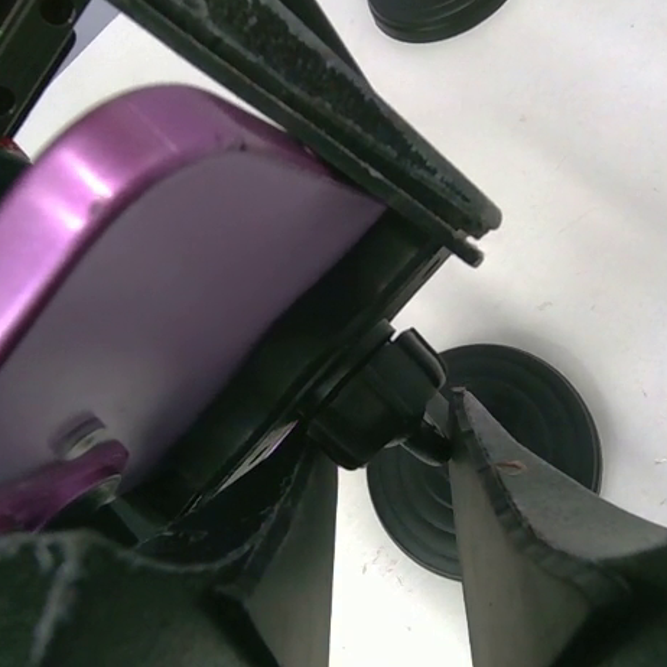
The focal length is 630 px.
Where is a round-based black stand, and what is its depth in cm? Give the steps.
Pixel: (428, 9)
Edge pixels: (371, 10), (497, 10)
Span in the image = 497 - 371 = 126 px
Actual span ≈ 8.9 cm
Depth = focal length * actual span / span in the image = 630 * 8.9 / 126 = 44.5 cm
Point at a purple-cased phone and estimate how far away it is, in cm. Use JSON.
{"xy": [176, 218], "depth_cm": 5.7}
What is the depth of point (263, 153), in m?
0.062
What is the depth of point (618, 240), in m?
0.318
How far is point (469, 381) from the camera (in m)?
0.307
